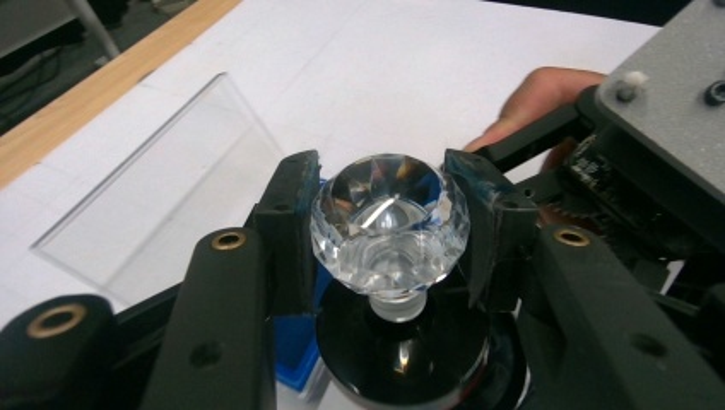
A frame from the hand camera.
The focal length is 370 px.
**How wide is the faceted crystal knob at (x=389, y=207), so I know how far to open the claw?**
approx. 1.4 inches

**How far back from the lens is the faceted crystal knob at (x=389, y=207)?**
approx. 3.6 inches

